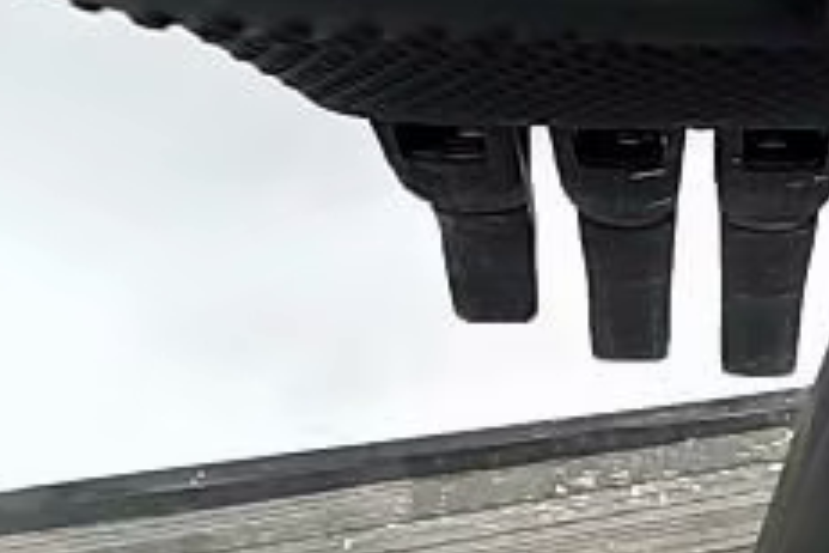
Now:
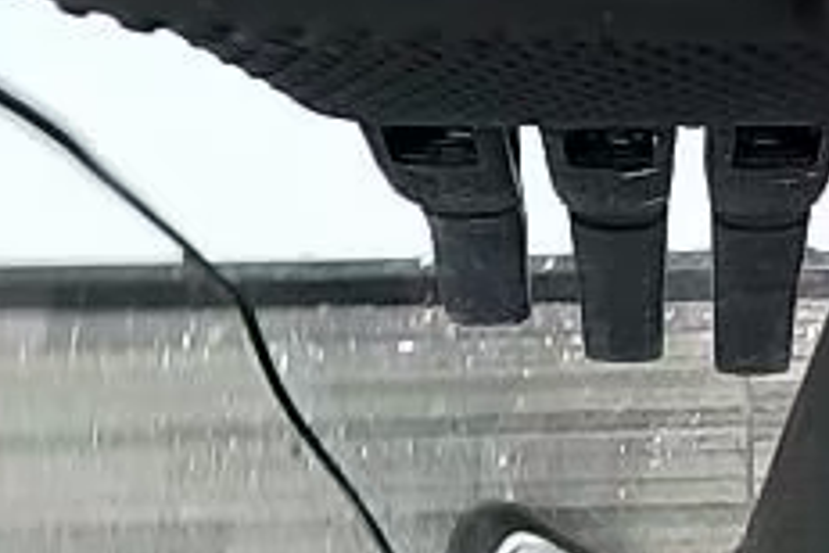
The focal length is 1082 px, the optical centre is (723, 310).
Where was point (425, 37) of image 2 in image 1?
on the gripper
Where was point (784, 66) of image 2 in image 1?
on the gripper
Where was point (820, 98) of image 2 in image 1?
on the gripper
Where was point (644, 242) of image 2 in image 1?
on the gripper
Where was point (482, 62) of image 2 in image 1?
on the gripper
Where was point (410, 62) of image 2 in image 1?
on the gripper
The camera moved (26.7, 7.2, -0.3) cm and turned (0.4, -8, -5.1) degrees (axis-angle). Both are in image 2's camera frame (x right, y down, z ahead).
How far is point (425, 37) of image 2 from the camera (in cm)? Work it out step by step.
Match in image 1: it moves with the camera, so can't triangulate
Estimated depth ≈ 6.8 cm
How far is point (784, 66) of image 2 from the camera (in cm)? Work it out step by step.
Match in image 1: it moves with the camera, so can't triangulate
Estimated depth ≈ 7.3 cm
